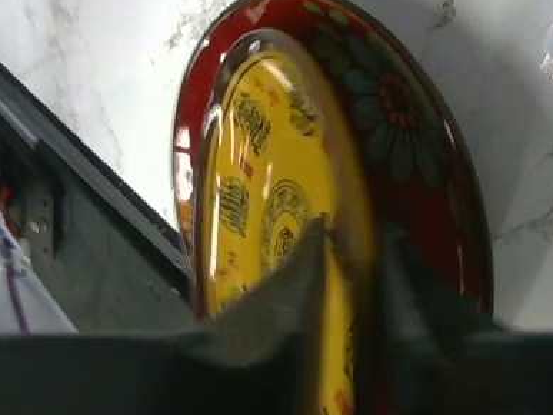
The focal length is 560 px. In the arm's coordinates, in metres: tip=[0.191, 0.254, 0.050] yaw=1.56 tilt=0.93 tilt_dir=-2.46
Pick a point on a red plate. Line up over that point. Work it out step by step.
Red plate: at (423, 185)
Spot straight below the gripper: (437, 200)
Error right in the image ≈ 0.020 m (measured in the arm's xy plane; from this camera angle, the point appears left of the landing spot)
Error up in the image ≈ 0.016 m
Image right, in the arm's axes = (cos(yaw), sin(yaw)) = (cos(1.56), sin(1.56)) = (0.011, 1.000)
Image up, in the arm's axes = (-sin(yaw), cos(yaw)) = (-1.000, 0.011)
Move = error right × image right + error up × image up = 0.020 × (0.011, 1.000) + 0.016 × (-1.000, 0.011) = (-0.016, 0.020) m
New position = tip + move = (0.191, 0.254) + (-0.016, 0.020) = (0.175, 0.274) m
Distance to move = √((-0.016)² + 0.020²) = 0.026 m
Already lined up (within 0.02 m)? 0.026 ≥ 0.02, so no
